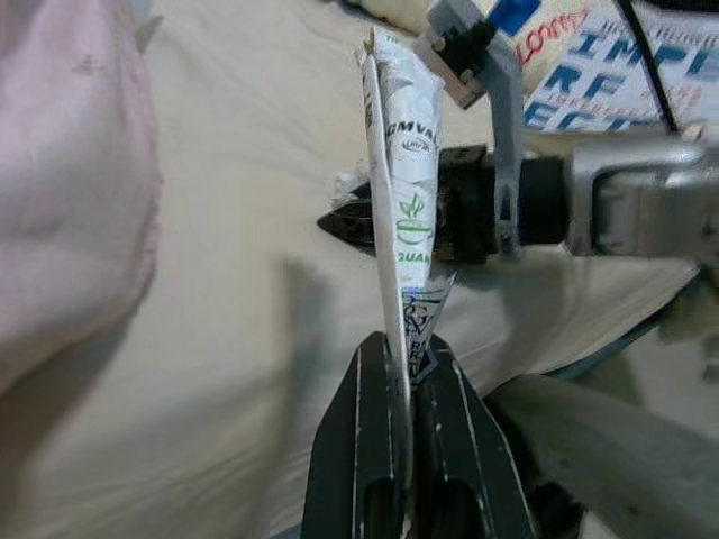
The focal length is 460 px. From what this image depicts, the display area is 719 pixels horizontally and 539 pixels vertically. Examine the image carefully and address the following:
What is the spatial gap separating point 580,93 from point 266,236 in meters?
0.348

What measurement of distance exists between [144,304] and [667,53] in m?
0.495

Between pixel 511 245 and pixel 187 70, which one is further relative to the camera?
pixel 187 70

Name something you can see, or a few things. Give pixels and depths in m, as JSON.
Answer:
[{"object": "wrapper", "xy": [403, 191], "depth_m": 0.107}]

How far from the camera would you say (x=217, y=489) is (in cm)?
14.7

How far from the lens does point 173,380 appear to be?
146 mm

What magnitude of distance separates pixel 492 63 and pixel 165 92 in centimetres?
19.4

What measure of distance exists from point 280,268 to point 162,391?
2.62 inches

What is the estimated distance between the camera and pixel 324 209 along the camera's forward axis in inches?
8.88

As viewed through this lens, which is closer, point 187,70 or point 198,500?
point 198,500

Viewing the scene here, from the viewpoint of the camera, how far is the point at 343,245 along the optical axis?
0.684 ft

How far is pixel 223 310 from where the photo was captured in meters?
0.167

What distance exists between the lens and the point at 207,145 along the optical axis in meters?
0.244

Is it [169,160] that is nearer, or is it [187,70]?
[169,160]

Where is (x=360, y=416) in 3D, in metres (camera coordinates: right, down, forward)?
(0.000, 0.024, 0.074)

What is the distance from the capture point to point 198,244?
7.33 inches

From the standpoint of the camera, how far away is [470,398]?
76 millimetres

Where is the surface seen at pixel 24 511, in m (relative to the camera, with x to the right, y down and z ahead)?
(-0.090, 0.065, 0.121)
